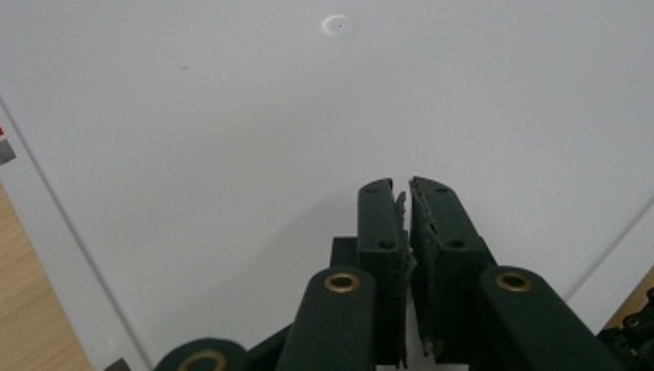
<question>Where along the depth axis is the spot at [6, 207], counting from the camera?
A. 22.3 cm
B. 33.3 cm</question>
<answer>B</answer>
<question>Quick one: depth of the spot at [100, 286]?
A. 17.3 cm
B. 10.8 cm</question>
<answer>B</answer>
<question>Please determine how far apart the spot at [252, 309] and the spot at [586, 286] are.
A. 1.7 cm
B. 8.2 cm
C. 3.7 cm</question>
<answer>B</answer>
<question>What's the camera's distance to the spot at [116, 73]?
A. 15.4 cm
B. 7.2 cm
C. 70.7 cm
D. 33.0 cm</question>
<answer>A</answer>
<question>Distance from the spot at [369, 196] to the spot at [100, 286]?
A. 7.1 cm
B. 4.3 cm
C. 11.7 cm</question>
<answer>A</answer>
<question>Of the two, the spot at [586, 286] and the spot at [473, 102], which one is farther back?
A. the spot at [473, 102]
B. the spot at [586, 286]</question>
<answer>A</answer>
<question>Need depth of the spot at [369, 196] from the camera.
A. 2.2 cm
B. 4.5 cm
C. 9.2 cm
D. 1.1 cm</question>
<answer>C</answer>
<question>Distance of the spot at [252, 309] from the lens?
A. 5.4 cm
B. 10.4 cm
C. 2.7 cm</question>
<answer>B</answer>
